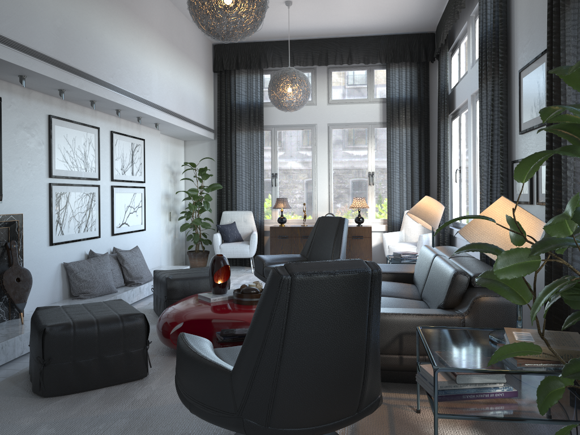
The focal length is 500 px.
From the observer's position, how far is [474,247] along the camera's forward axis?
1.43m

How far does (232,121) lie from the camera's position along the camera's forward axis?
7.40m

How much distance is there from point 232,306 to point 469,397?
1.78m

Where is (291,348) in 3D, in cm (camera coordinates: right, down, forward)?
(1, 48, 159)

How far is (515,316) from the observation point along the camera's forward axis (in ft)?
7.99

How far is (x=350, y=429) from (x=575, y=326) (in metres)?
1.18

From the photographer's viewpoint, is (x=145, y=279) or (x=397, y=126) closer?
(x=145, y=279)

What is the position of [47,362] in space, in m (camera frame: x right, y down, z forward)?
(-1.25, 0.85, 2.58)

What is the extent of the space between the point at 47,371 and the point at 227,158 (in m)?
5.09

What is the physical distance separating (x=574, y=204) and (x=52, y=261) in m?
4.12

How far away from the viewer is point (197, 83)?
6768mm

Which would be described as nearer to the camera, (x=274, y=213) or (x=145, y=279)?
(x=145, y=279)

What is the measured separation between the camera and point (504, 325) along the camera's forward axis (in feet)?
8.00

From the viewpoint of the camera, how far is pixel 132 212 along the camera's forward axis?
565 centimetres

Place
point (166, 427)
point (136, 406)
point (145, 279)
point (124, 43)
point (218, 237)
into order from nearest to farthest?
point (166, 427)
point (136, 406)
point (124, 43)
point (145, 279)
point (218, 237)

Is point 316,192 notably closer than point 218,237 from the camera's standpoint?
No

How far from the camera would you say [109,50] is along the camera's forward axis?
14.4 ft

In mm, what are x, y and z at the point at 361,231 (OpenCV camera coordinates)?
(961, 460, 6788)

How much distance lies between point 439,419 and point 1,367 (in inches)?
101

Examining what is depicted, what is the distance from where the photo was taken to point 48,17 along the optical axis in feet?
11.6

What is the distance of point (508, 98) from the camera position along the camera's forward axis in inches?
156

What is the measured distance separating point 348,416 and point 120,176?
4.22 meters

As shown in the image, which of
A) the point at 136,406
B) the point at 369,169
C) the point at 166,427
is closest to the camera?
the point at 166,427
